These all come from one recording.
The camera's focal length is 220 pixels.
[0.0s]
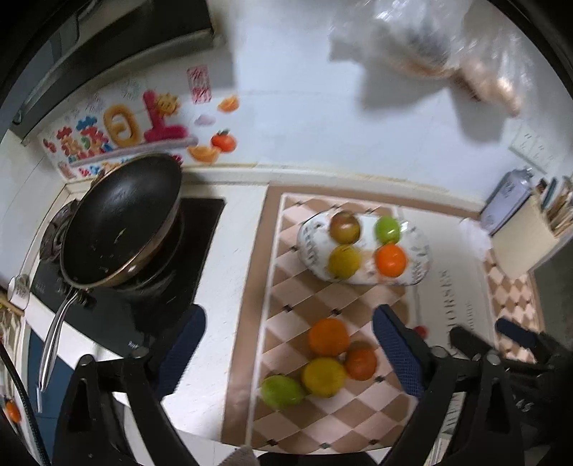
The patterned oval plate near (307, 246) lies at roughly 41.5 centimeters from the camera.
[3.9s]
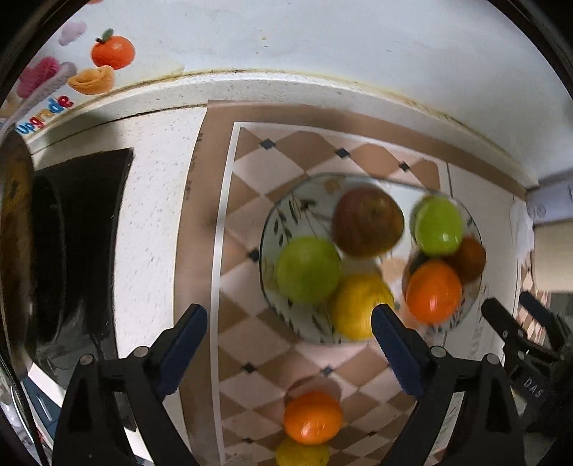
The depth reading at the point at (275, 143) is 22.3 centimeters.
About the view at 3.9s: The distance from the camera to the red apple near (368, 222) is 15.7 centimeters.
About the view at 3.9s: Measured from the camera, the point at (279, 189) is 21.9 centimeters away.
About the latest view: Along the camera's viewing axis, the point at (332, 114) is 22.9 centimeters out.
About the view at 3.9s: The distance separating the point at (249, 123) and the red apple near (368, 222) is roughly 17.2 centimeters.
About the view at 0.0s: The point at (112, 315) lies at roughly 33.4 centimeters from the camera.
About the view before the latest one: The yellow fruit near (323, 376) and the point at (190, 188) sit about 52.8 centimeters from each other.
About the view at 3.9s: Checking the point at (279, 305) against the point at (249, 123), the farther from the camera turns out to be the point at (249, 123).
